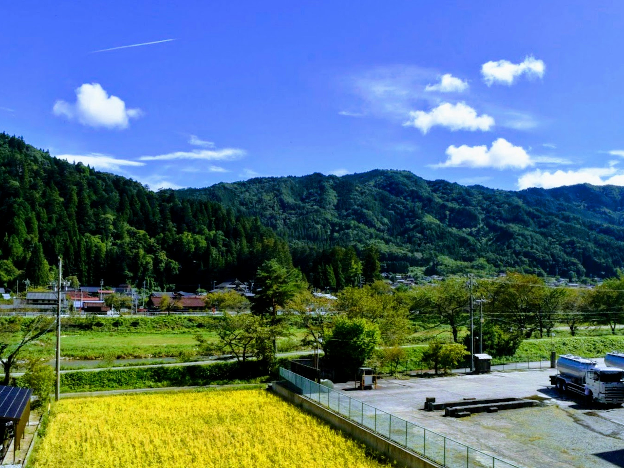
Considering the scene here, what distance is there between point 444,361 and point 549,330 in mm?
23289

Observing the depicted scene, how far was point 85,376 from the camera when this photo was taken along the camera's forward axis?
32.5 m

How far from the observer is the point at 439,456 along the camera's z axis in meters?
15.2

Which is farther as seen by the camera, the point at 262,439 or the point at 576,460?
the point at 262,439

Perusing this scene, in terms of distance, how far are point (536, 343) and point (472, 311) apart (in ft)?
19.8

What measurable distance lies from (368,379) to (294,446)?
1131cm

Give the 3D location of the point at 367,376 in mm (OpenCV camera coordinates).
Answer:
(3092, 7953, 29232)

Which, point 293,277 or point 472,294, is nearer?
point 472,294

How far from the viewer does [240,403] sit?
26669mm

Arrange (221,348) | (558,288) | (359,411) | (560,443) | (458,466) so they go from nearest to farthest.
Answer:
(458,466) → (560,443) → (359,411) → (221,348) → (558,288)

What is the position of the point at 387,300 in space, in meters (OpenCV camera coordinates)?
(6.36, 5.58, 44.06)

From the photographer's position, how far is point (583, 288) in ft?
208

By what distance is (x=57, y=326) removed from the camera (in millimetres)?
25987

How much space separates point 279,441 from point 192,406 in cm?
820

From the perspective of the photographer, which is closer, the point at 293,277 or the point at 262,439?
the point at 262,439

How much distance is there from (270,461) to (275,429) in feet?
13.2

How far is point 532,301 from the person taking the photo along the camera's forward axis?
50742mm

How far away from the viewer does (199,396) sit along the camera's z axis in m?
29.1

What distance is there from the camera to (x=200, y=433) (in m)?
20.7

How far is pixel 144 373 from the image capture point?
3377cm

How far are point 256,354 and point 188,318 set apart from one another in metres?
38.2

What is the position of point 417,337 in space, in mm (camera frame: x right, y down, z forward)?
(9324, 9215, 46740)

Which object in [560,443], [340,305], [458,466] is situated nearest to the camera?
[458,466]
